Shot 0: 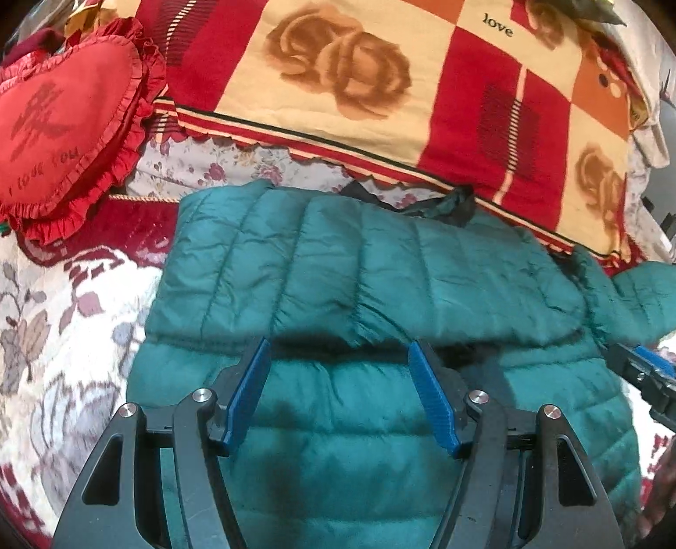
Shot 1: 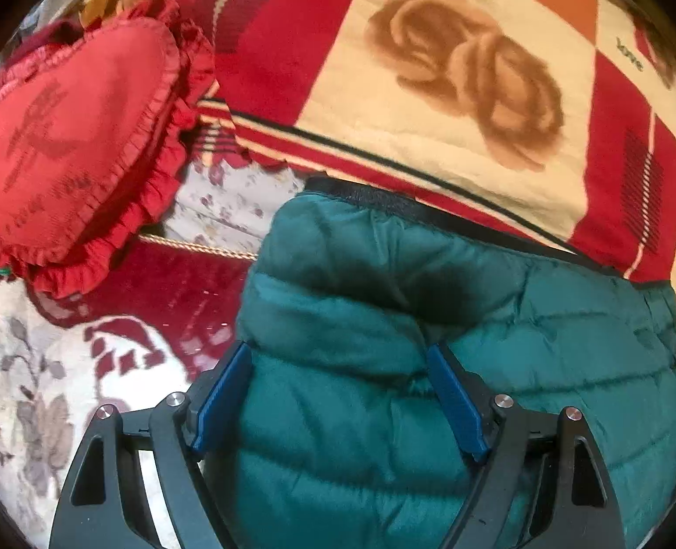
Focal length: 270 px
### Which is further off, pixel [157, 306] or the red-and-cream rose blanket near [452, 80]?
pixel [157, 306]

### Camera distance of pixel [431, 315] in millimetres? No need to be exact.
119 mm

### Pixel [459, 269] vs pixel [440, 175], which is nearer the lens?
pixel [459, 269]

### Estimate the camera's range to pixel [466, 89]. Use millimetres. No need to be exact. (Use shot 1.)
173 mm

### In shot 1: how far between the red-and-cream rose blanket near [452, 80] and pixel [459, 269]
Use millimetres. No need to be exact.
182 mm

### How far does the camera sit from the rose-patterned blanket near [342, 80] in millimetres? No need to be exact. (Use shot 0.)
280 mm

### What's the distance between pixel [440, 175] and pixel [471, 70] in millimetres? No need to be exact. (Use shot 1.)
111 mm

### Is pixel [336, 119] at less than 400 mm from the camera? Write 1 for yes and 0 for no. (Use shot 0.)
1

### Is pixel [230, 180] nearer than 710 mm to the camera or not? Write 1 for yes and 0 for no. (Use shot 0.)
1

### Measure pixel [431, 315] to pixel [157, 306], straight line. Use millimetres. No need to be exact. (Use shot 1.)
230 mm

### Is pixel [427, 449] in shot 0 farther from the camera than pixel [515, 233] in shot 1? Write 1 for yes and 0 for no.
0

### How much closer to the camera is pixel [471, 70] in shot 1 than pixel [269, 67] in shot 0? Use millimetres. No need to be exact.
102 mm

